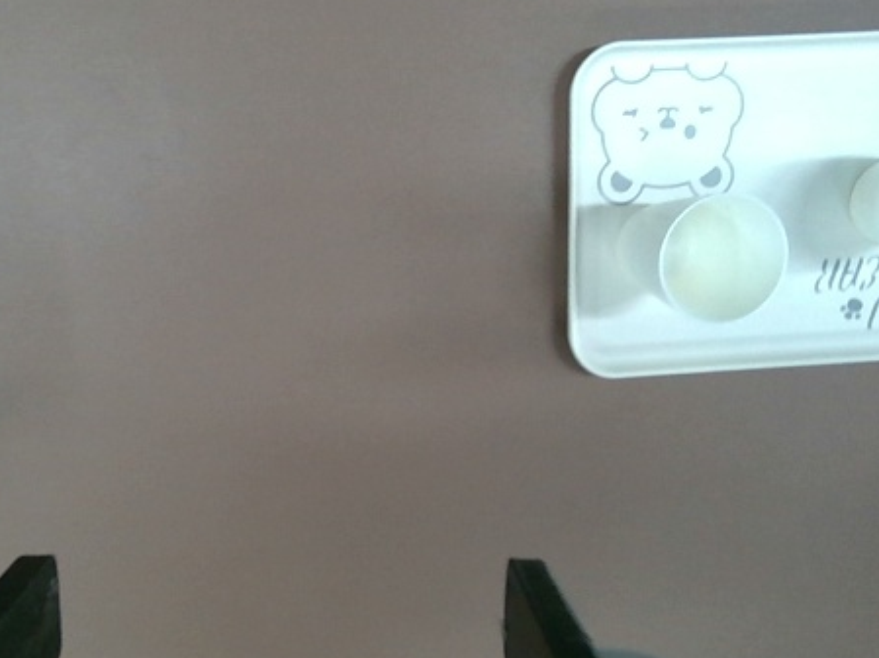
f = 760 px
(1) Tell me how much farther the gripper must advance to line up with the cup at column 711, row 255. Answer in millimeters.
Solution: 332
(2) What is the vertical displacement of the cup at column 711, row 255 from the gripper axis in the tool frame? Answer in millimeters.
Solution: 70 up
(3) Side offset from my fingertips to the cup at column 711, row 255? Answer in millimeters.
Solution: 257 right
